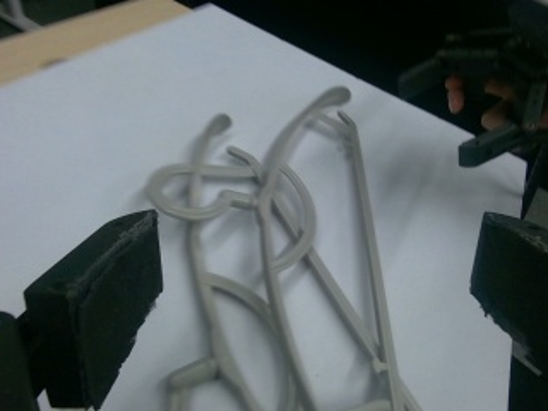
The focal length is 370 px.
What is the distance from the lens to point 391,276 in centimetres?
31.4

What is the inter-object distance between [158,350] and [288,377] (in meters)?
0.085

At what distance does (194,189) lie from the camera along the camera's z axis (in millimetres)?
317

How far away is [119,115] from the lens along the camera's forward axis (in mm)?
368

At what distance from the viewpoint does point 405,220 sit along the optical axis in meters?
0.362

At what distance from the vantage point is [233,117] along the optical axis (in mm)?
406

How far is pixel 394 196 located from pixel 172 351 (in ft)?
0.849

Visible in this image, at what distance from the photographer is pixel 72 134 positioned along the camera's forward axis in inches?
13.36

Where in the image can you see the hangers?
(279, 223)

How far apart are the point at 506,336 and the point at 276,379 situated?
198mm

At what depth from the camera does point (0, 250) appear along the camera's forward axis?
256mm

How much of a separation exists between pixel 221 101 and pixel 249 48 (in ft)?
0.443

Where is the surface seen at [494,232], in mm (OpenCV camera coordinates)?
(50, 6, 83)

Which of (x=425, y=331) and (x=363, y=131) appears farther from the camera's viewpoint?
(x=363, y=131)

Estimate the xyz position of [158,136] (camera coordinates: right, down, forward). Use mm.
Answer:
(-111, -67, 362)

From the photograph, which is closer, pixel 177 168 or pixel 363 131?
pixel 177 168

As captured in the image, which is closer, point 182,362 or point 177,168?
point 182,362

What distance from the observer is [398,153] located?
0.430m
